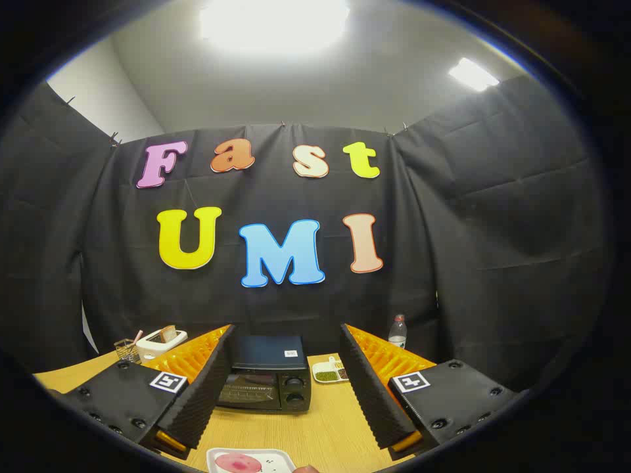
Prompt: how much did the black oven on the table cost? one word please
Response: unknown

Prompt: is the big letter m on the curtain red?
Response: no, the letter m is blue.

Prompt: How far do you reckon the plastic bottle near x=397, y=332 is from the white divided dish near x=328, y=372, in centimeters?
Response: 25.9

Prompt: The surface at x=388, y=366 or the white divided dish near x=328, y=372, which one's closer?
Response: surface at x=388, y=366

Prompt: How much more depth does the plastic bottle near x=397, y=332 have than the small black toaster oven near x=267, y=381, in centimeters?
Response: 25.3

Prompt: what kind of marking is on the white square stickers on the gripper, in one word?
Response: fiducial

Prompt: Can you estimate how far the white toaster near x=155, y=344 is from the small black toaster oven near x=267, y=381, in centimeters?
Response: 37.4

